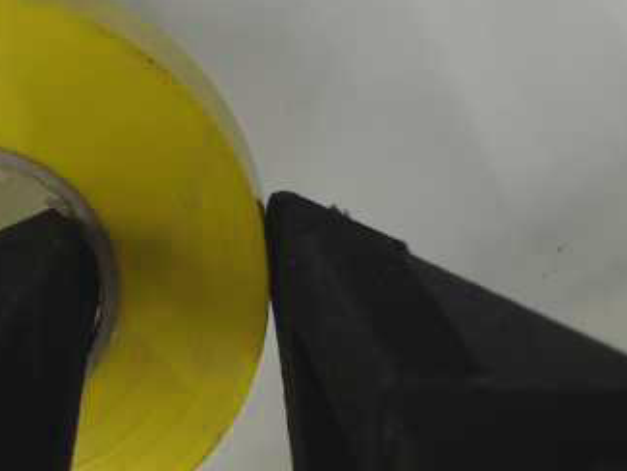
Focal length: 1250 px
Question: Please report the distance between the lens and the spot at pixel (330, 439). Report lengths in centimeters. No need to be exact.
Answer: approx. 13 centimetres

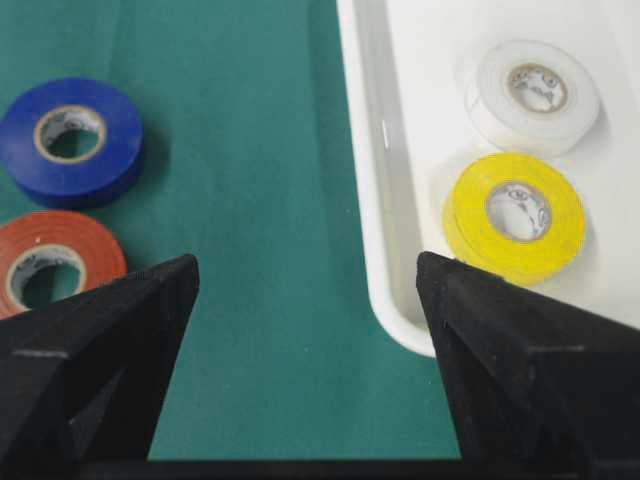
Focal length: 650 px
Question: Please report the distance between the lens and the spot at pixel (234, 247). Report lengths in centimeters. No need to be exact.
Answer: approx. 34 centimetres

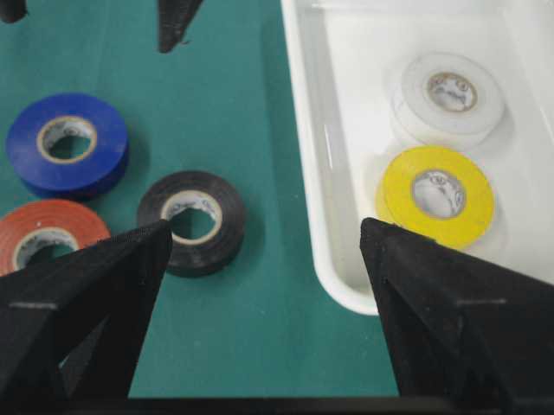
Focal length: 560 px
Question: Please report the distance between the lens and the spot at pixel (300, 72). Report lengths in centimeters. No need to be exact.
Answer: approx. 37 centimetres

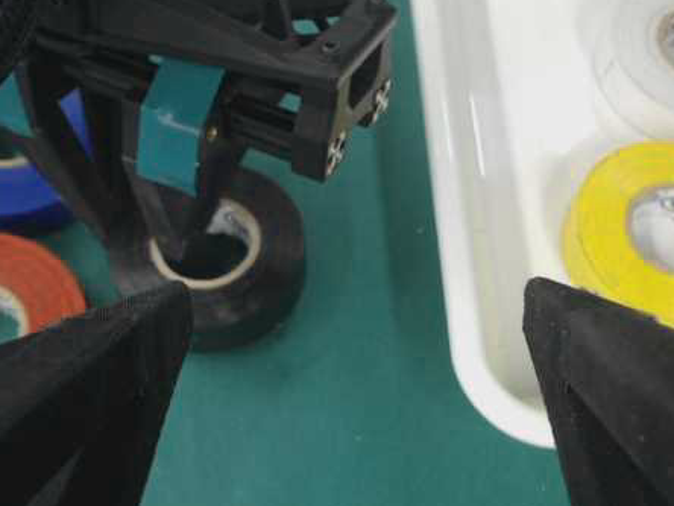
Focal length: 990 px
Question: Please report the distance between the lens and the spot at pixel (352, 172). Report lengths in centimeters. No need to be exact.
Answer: approx. 37 centimetres

